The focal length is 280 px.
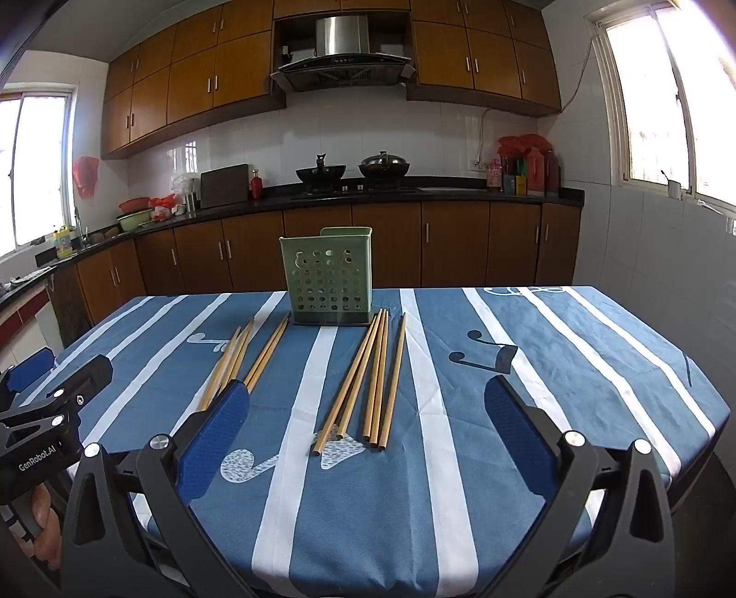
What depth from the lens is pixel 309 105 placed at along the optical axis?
1665 mm

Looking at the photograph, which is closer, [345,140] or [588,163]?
[588,163]

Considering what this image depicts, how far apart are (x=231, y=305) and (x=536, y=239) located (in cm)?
170.0

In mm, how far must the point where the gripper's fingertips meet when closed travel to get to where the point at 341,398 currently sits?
171

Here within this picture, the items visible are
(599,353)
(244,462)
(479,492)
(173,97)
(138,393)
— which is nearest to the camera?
(479,492)

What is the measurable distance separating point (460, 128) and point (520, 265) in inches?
43.38

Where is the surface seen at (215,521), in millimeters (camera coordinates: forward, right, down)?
(147, -120, 175)

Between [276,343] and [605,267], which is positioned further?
[605,267]

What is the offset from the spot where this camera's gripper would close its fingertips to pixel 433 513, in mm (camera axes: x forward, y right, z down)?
(35, 48, 125)

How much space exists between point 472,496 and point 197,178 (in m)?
2.418

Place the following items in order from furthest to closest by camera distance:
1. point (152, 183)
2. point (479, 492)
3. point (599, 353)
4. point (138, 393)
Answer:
point (152, 183)
point (599, 353)
point (138, 393)
point (479, 492)

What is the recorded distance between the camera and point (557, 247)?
1.542m

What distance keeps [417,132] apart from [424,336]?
187.3 cm

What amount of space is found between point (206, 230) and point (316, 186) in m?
0.716

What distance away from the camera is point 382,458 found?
0.218 meters

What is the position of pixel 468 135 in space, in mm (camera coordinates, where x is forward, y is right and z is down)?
(1774, 745, -1218)

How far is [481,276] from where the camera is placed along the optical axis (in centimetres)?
162.1

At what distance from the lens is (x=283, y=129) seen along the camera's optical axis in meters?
1.731

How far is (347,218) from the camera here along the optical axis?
1467 millimetres

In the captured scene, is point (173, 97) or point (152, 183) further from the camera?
point (152, 183)

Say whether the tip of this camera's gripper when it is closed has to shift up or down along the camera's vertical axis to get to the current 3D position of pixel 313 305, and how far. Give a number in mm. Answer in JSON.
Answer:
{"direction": "up", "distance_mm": 27}

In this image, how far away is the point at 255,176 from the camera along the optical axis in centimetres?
179.0

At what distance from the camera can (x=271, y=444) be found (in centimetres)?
23.0

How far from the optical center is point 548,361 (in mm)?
318

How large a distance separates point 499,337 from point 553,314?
0.509ft

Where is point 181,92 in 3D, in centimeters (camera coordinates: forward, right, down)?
(122.2, -126.9, -140.2)

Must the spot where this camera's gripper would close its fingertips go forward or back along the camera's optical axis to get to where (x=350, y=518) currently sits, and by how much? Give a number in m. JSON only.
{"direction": "forward", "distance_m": 0.035}
